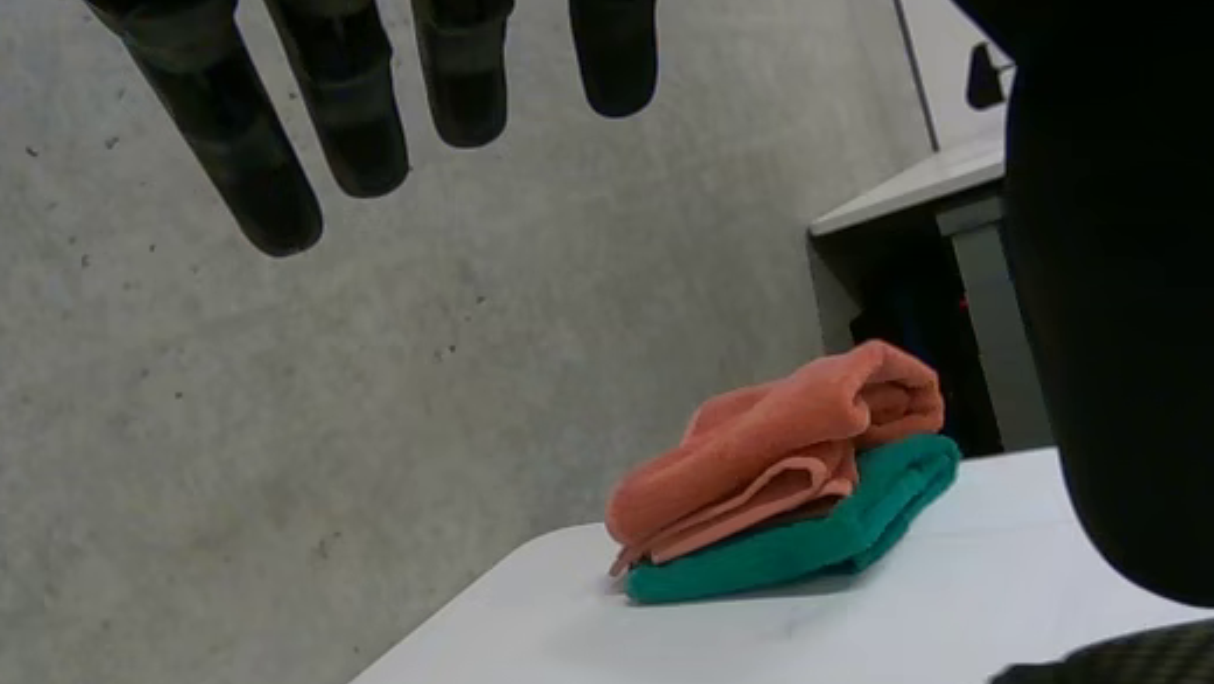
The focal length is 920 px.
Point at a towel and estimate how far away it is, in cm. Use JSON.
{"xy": [904, 475], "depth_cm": 62.5}
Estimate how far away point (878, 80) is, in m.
2.215
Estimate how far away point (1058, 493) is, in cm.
59.7
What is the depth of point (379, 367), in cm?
82.5
